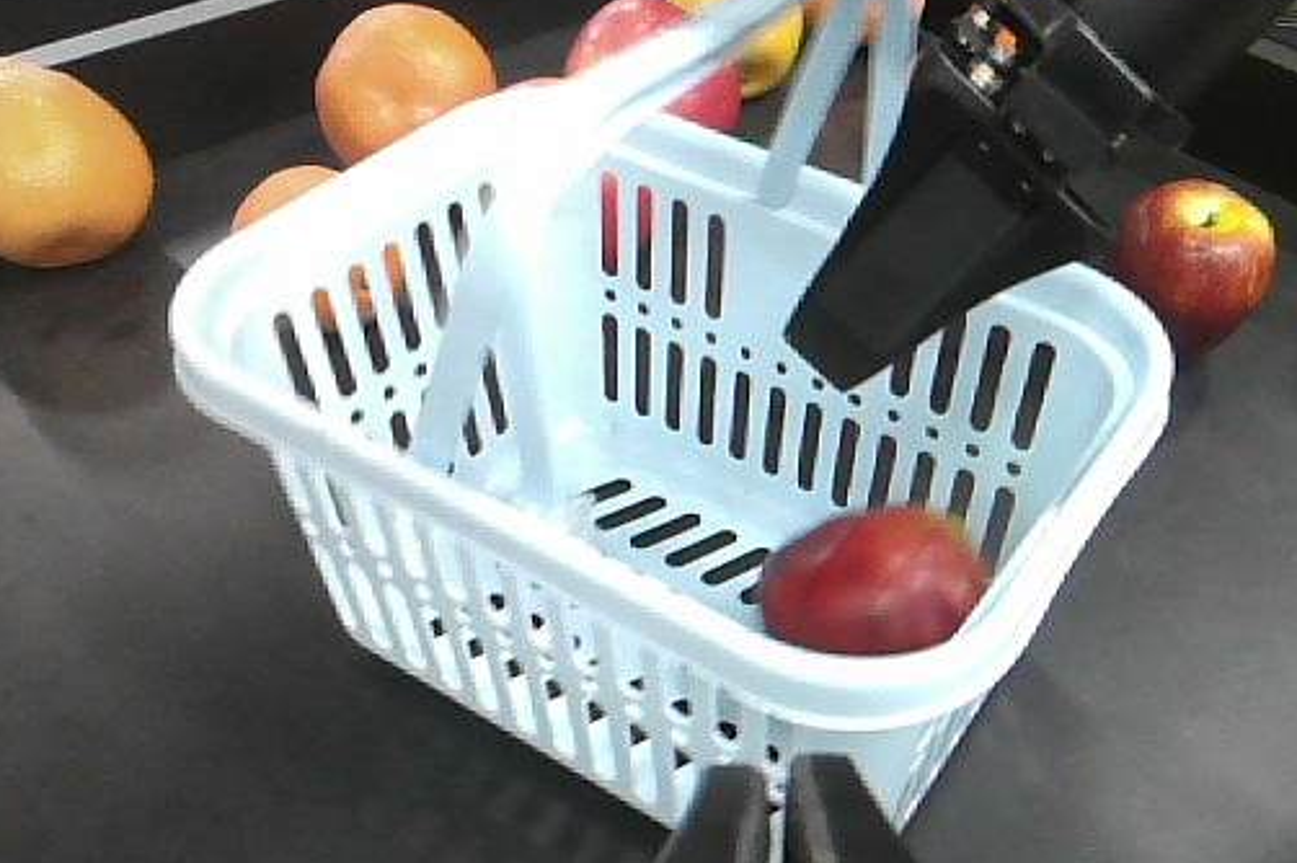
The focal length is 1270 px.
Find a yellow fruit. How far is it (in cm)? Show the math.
Pixel: (68, 182)
Edge pixels: (67, 76), (67, 264)
Size in pixels = 264 − 76 = 188 px
Physical size ≈ 8.8 cm
Depth = focal length × physical size / size in pixels = 1270 × 8.8 / 188 = 59.4 cm
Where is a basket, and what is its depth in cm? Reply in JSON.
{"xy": [528, 399], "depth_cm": 30.1}
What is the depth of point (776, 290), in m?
0.470
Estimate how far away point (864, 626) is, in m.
0.423
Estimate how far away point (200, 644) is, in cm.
48.0
